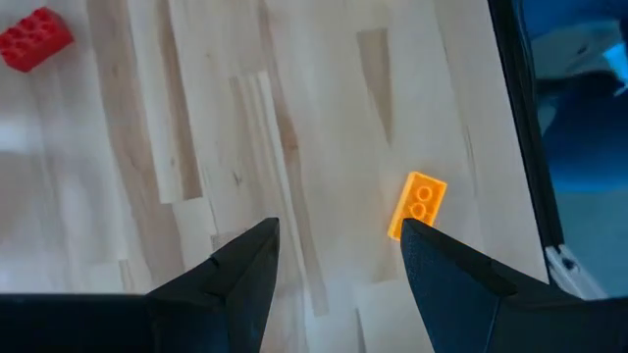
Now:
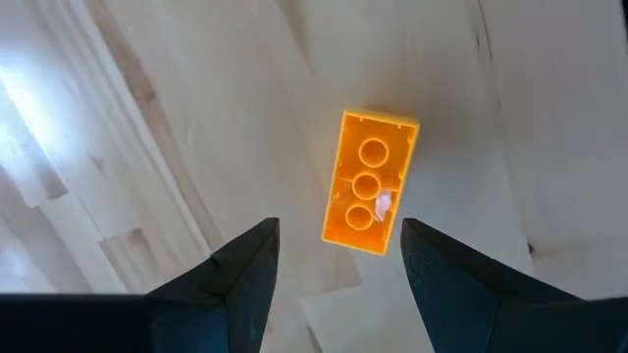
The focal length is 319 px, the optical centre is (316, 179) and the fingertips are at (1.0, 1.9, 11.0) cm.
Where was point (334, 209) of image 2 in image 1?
[400, 220]
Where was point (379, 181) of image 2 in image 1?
[424, 208]
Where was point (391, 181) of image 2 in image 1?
[430, 210]
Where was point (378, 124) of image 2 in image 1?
[428, 180]
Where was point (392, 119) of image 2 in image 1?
[435, 179]
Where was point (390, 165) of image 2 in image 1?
[431, 201]
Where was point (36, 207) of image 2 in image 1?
[168, 204]
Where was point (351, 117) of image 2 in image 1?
[416, 174]
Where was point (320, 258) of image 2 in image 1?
[377, 253]
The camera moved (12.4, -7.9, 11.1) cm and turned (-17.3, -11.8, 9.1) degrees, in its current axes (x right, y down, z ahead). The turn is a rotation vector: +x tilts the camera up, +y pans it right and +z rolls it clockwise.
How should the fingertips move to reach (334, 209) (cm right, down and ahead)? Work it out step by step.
In image 1: (400, 220)
Lens distortion: small
Corrected for the turn = (400, 220) rotated by (17.3, 11.8, -9.1) degrees = (475, 101)
Shift in x = 475 − 334 = 141 px
Pixels from centre = 475 − 316 = 159 px
Depth = (focal length × move right − pixels from centre × move ahead) / shift = (319 × 12.4 − 159 × 11.1) / 141 = (3955.6 − 1764.9) / 141 = 2190.7 / 141 = 15.5 cm
Right of the camera = (x − centre x) × depth / focal length = (334 − 316) × 15.5 / 319 = 0.9 cm
Down from the camera = (y − centre y) × depth / focal length = (209 − 179) × 15.5 / 319 = 1.5 cm
From the fingertips = (right, down, depth) − fingertips = (0.9, 1.5, 15.5) − (1.0, 1.9, 11.0) = (-0.1, -0.4, 4.5) cm
Is that point where the fingertips would close? no
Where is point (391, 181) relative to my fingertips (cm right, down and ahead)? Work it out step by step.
In image 1: (430, 210)
Lens distortion: small
Corrected for the turn = (430, 210) rotated by (17.3, 11.8, -9.1) degrees = (512, 84)
Shift in x = 512 − 391 = 121 px
Pixels from centre = 512 − 316 = 196 px
Depth = (focal length × move right − pixels from centre × move ahead) / shift = (319 × 12.4 − 196 × 11.1) / 121 = (3955.6 − 2175.6) / 121 = 1780 / 121 = 14.7 cm
Right of the camera = (x − centre x) × depth / focal length = (391 − 316) × 14.7 / 319 = 3.5 cm
Down from the camera = (y − centre y) × depth / focal length = (181 − 179) × 14.7 / 319 = 0.1 cm
From the fingertips = (right, down, depth) − fingertips = (3.5, 0.1, 14.7) − (1.0, 1.9, 11.0) = (2.5, -1.8, 3.7) cm
Is that point where the fingertips would close? no
